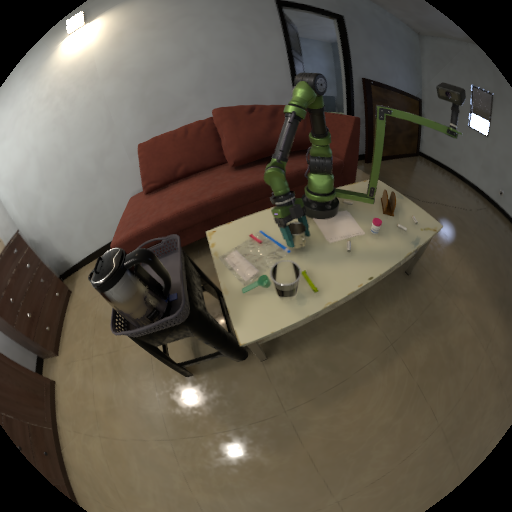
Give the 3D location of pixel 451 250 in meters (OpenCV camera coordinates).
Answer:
(1.583, -0.045, 0.889)

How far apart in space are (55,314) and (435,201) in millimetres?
4129

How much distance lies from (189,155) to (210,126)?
29.4 cm

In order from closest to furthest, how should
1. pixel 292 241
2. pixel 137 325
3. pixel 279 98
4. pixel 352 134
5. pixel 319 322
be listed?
pixel 137 325
pixel 292 241
pixel 319 322
pixel 352 134
pixel 279 98

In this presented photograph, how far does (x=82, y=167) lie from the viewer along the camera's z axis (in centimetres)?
98.6

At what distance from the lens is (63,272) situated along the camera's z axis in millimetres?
1438

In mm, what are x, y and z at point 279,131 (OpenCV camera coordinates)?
(163, -864, 1073)

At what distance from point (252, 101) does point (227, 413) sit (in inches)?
86.06

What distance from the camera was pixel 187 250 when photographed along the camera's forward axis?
136.2 centimetres

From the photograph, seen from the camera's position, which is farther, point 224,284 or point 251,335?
point 224,284

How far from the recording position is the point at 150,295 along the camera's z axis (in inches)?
15.44

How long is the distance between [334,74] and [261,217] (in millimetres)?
5617

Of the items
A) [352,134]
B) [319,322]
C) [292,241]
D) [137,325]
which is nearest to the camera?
[137,325]

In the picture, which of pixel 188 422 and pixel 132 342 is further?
pixel 132 342

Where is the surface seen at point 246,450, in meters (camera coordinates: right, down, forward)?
(-0.040, 0.824, 0.468)

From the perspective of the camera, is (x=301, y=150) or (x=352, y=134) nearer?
(x=352, y=134)

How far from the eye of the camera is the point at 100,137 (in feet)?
3.025

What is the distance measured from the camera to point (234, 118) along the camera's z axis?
100.4cm

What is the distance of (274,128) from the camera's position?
106.7cm

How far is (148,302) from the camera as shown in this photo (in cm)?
38.5

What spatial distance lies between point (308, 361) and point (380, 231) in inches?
25.19

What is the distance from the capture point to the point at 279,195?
0.512 meters
